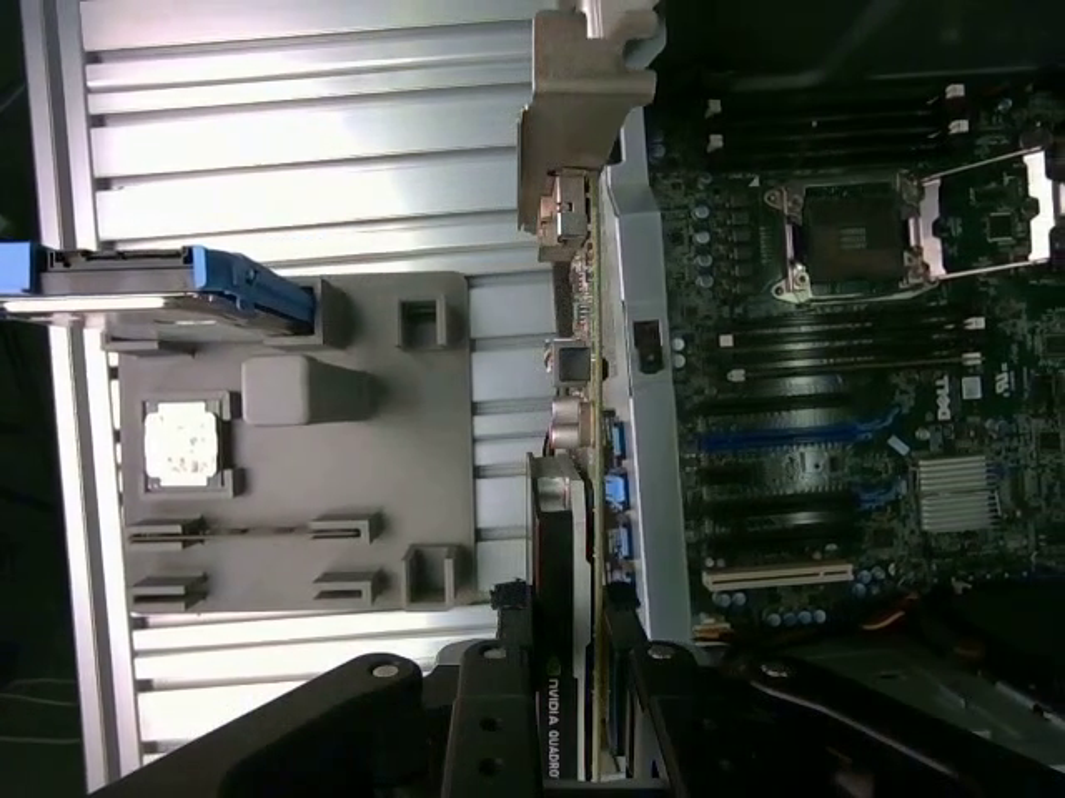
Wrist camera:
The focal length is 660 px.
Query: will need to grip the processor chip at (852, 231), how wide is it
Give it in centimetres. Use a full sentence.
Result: The breadth of the processor chip at (852, 231) is about 6.1 cm.
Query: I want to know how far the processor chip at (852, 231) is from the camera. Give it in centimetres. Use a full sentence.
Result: The processor chip at (852, 231) appears at a camera distance of 39.1 cm.
